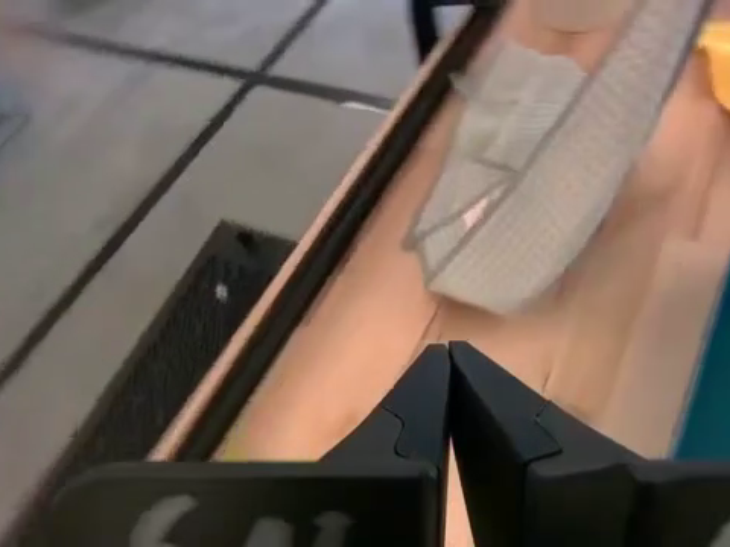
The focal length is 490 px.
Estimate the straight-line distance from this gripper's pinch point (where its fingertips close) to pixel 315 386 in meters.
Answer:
0.27

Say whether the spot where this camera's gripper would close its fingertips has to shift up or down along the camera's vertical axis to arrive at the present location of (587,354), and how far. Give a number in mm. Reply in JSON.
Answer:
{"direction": "down", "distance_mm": 34}

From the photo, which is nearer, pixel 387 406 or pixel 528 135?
pixel 387 406

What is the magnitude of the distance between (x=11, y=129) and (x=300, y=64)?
1461 millimetres

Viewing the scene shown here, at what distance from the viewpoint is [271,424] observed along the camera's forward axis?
0.36m

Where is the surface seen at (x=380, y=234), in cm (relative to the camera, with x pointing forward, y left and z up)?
(41.6, -1.4, 3.3)

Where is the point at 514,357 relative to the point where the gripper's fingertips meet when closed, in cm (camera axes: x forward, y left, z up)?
(22.3, -8.5, -3.8)

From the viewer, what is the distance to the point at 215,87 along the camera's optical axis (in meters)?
2.15

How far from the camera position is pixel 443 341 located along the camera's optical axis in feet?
1.15

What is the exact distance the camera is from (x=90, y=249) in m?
1.85

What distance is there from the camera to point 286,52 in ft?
7.00

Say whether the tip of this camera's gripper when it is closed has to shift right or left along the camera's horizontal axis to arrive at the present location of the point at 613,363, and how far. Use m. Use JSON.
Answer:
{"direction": "right", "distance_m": 0.145}

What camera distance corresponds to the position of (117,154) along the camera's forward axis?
6.870 feet

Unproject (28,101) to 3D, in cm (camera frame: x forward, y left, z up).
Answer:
(251.2, 164.4, 84.5)

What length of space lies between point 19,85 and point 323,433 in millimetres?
3051

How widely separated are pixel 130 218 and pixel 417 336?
177.9 cm

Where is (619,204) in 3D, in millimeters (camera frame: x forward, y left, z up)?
(368, -197, 54)

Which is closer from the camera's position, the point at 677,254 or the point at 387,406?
the point at 387,406

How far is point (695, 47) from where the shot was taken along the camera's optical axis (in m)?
0.42

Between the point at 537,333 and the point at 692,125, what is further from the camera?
the point at 692,125

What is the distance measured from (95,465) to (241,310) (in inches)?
11.01

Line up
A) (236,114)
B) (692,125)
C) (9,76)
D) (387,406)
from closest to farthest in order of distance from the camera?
(387,406) → (692,125) → (236,114) → (9,76)

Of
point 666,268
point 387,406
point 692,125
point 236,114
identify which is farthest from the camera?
point 236,114

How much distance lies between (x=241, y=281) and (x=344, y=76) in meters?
1.40

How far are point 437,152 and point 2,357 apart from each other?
1816mm

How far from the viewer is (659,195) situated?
0.36 metres

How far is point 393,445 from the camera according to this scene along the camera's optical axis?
0.06 meters
